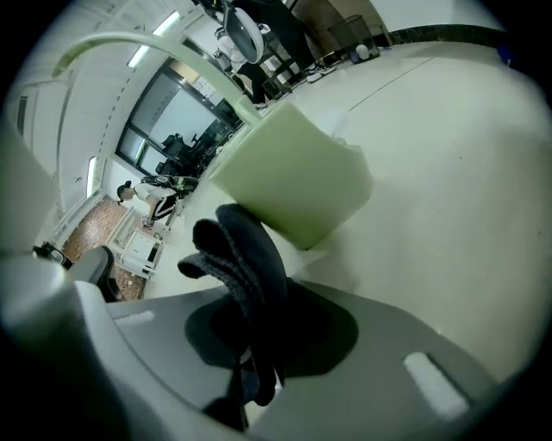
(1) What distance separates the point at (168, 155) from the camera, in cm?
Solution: 211.8
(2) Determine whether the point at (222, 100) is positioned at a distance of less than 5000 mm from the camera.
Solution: Yep.
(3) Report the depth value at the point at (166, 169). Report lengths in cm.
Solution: 257.3
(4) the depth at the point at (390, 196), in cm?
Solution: 9.9
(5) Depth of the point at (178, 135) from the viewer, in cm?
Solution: 229.5
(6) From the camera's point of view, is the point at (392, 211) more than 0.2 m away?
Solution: Nope.
